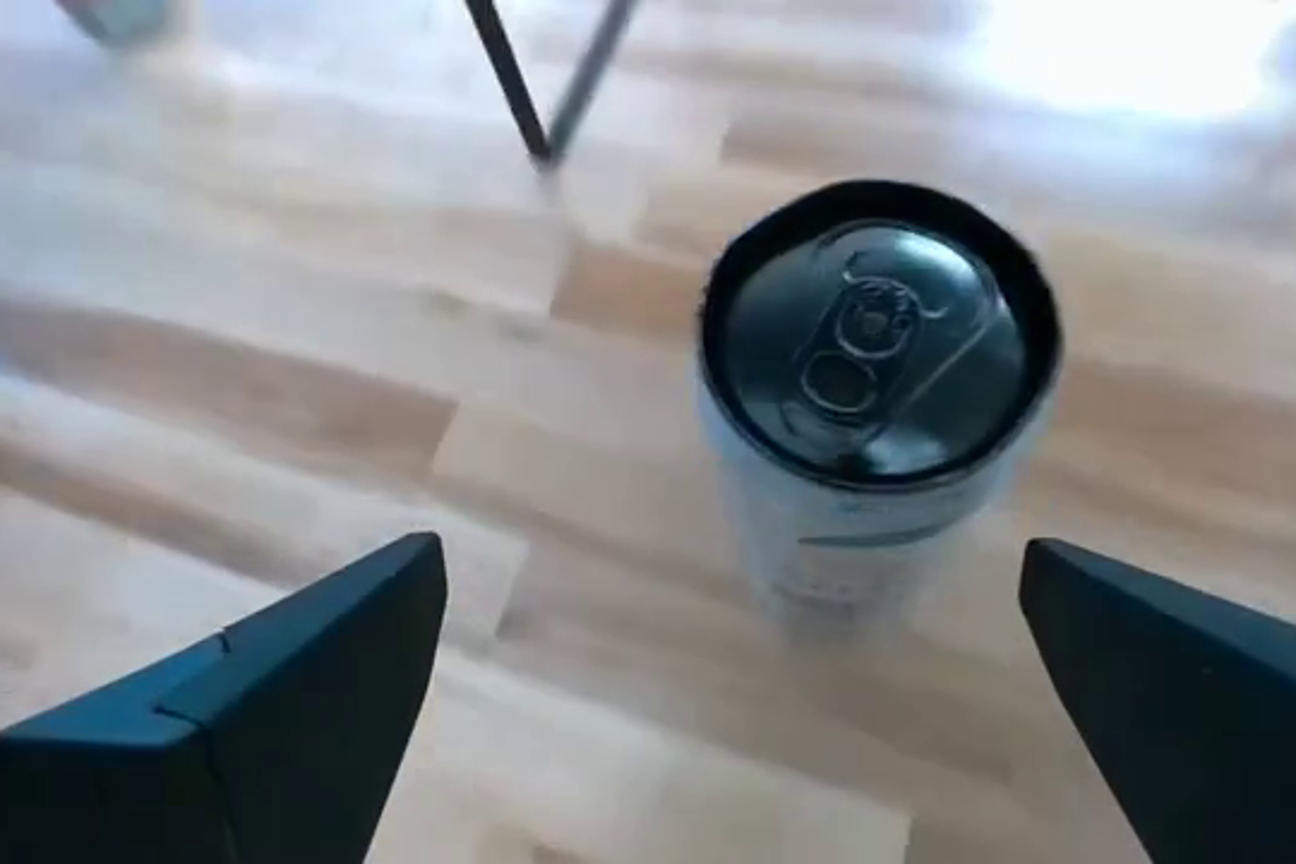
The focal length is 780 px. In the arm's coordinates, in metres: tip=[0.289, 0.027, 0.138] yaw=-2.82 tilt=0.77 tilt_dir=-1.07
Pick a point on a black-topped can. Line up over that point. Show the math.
Black-topped can: at (879, 325)
Spot straight below the gripper: (795, 674)
Offset right in the picture ≈ 0.021 m
Offset up in the picture ≈ 0.037 m
Picture right, in the arm's axes = (cos(yaw), sin(yaw)) = (cos(-2.82), sin(-2.82)) = (-0.949, -0.316)
Picture up, in the arm's axes = (-sin(yaw), cos(yaw)) = (0.316, -0.949)
Move = offset right × picture right + offset up × picture up = 0.021 × (-0.949, -0.316) + 0.037 × (0.316, -0.949) = (-0.008, -0.042) m
New position = tip + move = (0.289, 0.027) + (-0.008, -0.042) = (0.281, -0.015) m
Distance to move = √((-0.008)² + (-0.042)²) = 0.043 m
Lined up before moving (within 0.02 m)? 0.043 ≥ 0.02, so no
